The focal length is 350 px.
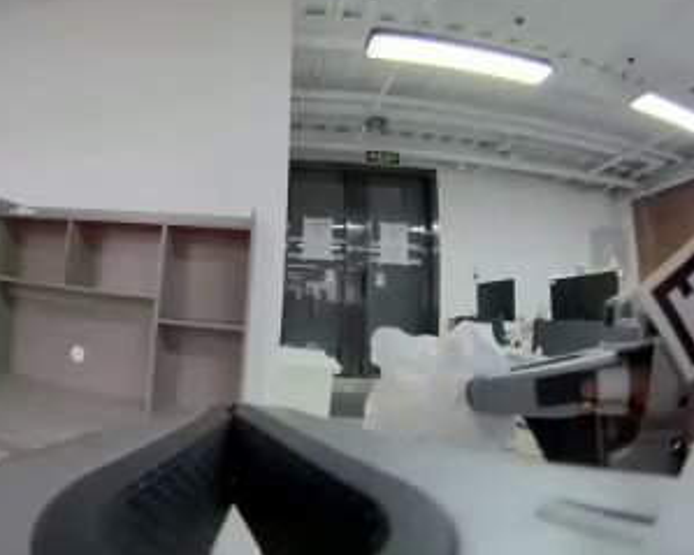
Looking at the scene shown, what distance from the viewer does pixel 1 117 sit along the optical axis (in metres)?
0.831

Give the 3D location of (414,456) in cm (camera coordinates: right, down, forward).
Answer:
(1.8, 4.2, 8.4)

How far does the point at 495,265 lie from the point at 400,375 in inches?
166.04

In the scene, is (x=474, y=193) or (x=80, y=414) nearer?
(x=80, y=414)

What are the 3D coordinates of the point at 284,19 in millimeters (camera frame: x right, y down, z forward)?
(-174, -980, 1129)

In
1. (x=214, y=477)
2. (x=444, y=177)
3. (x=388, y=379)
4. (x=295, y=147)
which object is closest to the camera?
(x=214, y=477)

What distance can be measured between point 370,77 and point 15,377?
9.775ft

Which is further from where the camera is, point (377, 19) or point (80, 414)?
point (377, 19)

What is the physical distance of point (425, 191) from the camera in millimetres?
4109

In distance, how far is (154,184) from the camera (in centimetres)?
97.4

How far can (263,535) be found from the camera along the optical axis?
98 millimetres

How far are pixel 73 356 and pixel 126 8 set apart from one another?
55.52 inches

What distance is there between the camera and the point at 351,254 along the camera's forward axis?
383.0 centimetres

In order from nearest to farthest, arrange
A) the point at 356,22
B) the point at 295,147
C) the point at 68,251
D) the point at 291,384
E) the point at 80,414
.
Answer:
the point at 80,414, the point at 68,251, the point at 291,384, the point at 356,22, the point at 295,147

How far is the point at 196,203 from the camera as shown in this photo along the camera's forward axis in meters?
1.004

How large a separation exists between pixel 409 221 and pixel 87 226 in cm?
353.2

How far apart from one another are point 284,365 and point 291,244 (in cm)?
238.1

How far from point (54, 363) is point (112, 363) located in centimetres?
21.7

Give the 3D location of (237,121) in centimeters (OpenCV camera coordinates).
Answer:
(-33.8, -52.1, 105.4)

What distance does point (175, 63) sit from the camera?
101.5cm

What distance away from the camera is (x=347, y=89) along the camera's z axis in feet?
8.910

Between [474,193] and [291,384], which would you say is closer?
[291,384]

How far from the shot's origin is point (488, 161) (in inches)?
156.55
